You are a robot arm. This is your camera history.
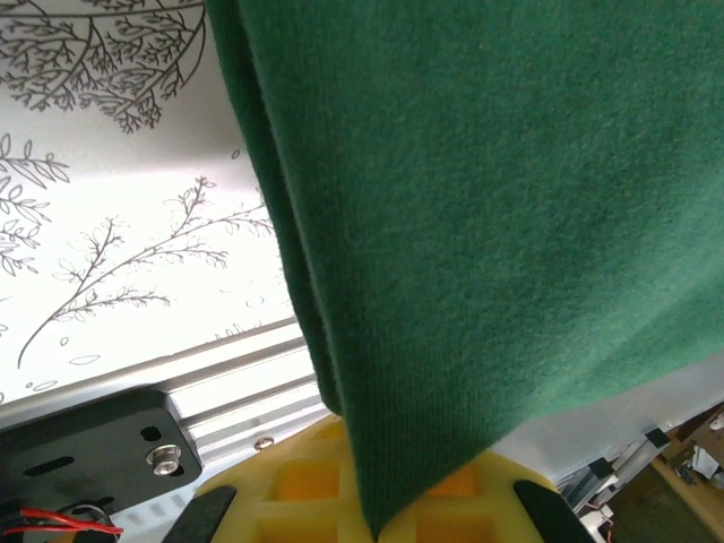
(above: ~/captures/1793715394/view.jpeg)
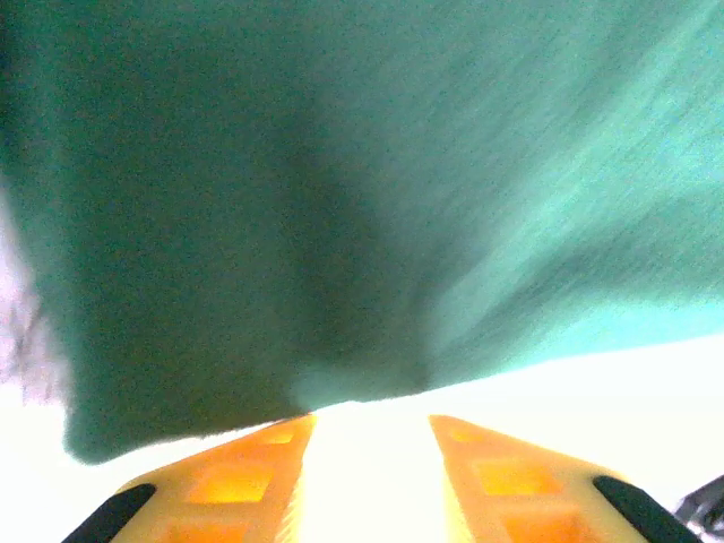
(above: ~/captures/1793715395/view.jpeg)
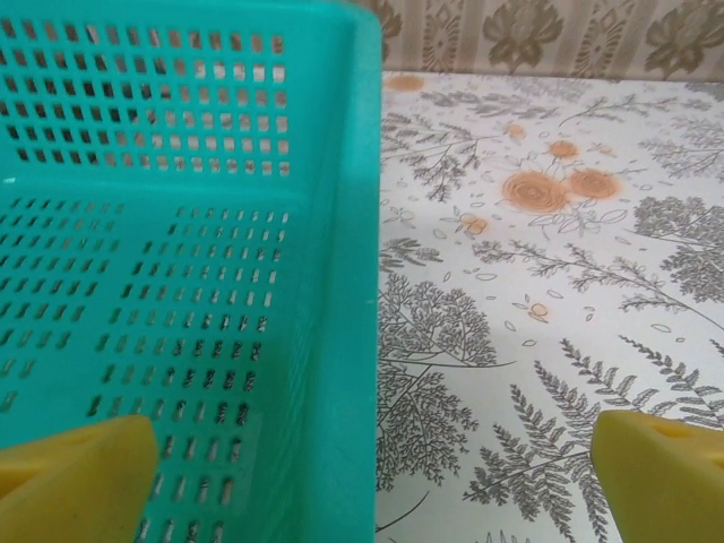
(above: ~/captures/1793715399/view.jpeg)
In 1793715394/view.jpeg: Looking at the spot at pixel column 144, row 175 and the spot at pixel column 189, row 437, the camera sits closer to the spot at pixel column 144, row 175.
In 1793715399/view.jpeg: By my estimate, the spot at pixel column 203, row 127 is 9.8 inches from the camera.
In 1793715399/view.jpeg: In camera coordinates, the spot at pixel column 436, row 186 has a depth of 11.3 inches.
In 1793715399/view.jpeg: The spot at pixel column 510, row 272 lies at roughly 9.4 inches from the camera.
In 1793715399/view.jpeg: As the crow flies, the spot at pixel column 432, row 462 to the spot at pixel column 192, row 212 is 7.7 inches.
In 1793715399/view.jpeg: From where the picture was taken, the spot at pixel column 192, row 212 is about 10.5 inches away.
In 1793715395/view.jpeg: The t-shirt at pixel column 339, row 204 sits 2.9 inches from the camera.
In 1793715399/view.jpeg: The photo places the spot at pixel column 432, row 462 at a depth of 7.0 inches.
